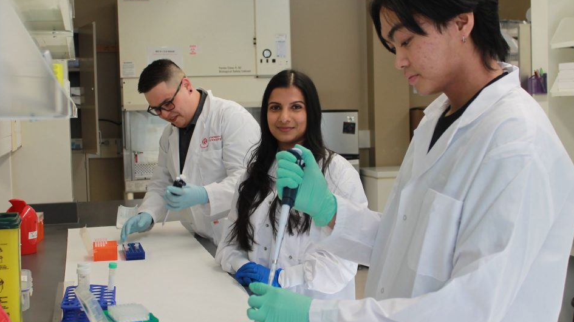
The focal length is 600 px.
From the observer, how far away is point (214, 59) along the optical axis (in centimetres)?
464

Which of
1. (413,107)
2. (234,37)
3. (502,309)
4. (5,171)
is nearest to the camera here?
(502,309)

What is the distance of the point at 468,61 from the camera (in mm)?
1097

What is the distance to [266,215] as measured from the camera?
1.93 metres

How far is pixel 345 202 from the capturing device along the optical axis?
1.34 meters

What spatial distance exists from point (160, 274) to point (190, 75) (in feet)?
9.43

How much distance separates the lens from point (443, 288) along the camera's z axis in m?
0.91

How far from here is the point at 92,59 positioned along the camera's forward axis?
415 centimetres

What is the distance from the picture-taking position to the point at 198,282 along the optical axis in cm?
183

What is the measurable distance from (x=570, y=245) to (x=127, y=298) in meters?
1.15

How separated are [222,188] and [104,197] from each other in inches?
118

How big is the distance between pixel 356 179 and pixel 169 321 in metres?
0.74

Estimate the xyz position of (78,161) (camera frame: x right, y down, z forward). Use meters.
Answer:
(-1.74, 0.00, 4.97)

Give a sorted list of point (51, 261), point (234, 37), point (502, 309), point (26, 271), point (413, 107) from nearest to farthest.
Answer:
point (502, 309) < point (26, 271) < point (51, 261) < point (234, 37) < point (413, 107)

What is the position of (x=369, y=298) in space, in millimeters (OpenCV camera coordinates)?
(131, 220, 964)

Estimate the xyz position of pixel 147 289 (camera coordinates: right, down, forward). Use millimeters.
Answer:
(-410, 379, 1763)

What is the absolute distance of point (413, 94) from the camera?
18.4 ft

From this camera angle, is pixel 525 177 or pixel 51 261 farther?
pixel 51 261

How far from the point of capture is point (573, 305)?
2524 mm

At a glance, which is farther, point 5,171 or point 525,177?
point 5,171

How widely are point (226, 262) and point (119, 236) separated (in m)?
0.85

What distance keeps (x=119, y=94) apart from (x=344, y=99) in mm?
2001

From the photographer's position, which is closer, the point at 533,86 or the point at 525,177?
the point at 525,177
